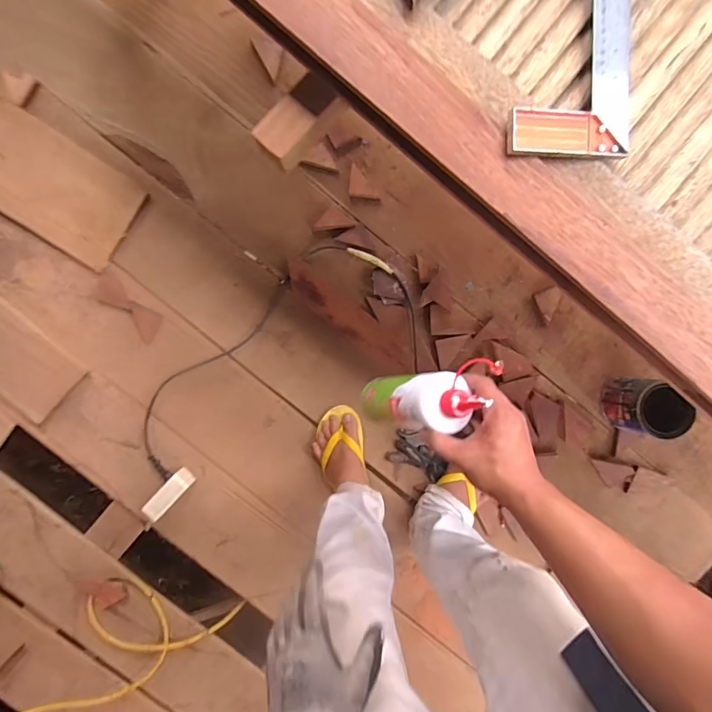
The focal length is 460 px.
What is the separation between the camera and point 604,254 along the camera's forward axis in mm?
460

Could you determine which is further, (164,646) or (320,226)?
(164,646)

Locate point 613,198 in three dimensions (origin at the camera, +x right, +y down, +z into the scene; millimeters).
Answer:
(258, -158, 461)

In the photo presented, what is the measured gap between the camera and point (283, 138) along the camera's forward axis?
1.638 feet

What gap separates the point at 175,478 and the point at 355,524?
1.277 feet

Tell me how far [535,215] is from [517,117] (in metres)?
0.092

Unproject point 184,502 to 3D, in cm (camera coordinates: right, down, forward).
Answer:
(-37.0, 31.5, 99.9)

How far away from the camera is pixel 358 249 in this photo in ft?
3.002

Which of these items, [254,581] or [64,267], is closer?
[64,267]

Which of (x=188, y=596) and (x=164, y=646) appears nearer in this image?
(x=164, y=646)

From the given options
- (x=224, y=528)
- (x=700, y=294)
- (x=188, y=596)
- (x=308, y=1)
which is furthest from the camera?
(x=188, y=596)

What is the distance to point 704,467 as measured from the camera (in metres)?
1.022

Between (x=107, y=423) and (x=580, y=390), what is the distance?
1.003 metres

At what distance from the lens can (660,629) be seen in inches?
13.60

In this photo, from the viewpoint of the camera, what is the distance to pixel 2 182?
88.4 centimetres

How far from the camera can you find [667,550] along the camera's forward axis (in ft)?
3.392

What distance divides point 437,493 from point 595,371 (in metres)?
0.423

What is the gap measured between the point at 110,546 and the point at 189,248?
67.1 centimetres

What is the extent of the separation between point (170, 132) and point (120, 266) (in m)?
0.284

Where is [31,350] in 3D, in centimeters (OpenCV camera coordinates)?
(-65.9, -1.1, 92.9)

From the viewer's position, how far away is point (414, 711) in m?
0.495

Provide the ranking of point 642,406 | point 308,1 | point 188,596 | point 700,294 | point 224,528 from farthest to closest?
point 188,596 → point 224,528 → point 642,406 → point 700,294 → point 308,1

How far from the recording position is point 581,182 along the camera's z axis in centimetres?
45.5
